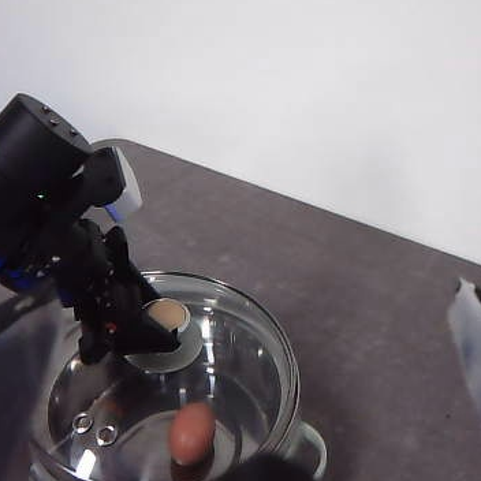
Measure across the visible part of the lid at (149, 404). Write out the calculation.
Real span ≈ 23.3 cm
Edges: (53, 473), (272, 318)
Span in the image = √((272 − 53)² + (473 − 318)²) = 268 px
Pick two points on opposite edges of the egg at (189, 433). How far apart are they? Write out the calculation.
Real span ≈ 4.1 cm
Edges: (169, 430), (214, 437)
Span in the image = √((214 − 169)² + (437 − 430)²) = 46 px
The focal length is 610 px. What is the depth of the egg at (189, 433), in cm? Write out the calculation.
Distance from the camera = focal length × real span ÷ span in the image = 610 × 4.1 ÷ 46 = 54.4 cm
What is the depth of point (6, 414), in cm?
10.2
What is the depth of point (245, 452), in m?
0.585
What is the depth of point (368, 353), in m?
0.759
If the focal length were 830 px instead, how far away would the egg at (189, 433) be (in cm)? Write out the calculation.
Distance from the camera = focal length × real span ÷ span in the image = 830 × 4.1 ÷ 46 = 74.0 cm
